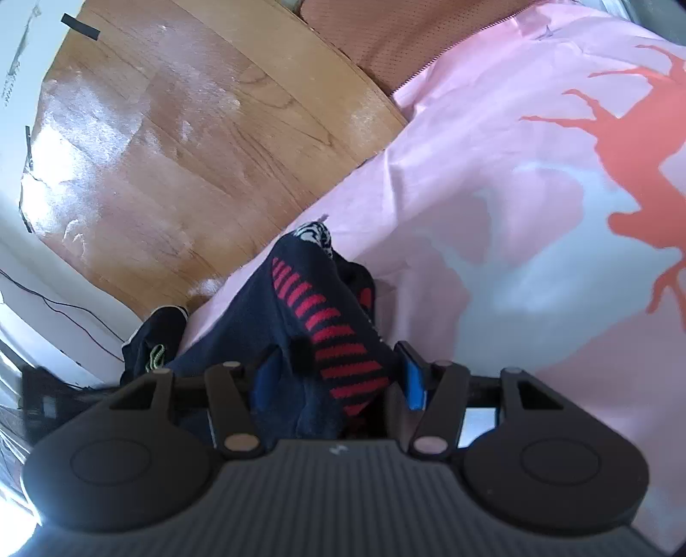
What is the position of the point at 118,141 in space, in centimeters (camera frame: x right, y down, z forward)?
(-35.5, -23.4, 35.9)

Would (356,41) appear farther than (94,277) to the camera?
No

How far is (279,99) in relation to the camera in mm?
324

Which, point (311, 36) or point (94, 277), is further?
point (94, 277)

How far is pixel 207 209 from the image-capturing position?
42.9 centimetres

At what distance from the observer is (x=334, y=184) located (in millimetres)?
386

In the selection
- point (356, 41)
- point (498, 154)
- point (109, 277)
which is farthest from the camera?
point (109, 277)

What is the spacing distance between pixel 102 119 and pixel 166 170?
16.4 cm

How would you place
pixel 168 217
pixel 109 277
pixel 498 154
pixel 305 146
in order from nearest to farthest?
pixel 498 154
pixel 305 146
pixel 168 217
pixel 109 277

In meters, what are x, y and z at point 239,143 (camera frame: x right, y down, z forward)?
(-0.141, -0.192, 0.363)

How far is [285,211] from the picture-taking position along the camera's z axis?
41.9 cm

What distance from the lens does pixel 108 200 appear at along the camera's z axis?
428mm

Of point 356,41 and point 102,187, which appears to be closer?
point 356,41

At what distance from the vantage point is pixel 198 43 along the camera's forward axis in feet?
0.90

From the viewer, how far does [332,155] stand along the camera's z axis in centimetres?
36.2

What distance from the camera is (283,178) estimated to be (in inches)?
15.33

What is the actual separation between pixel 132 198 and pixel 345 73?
1.267 ft

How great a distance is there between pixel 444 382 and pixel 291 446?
47 millimetres

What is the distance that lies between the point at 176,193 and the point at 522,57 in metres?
0.50

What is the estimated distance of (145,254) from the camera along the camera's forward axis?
49.4cm

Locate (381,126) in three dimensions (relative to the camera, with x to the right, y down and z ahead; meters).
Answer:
(0.039, -0.190, 0.330)

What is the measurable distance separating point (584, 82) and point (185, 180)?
497mm

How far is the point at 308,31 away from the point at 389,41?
3.58 inches
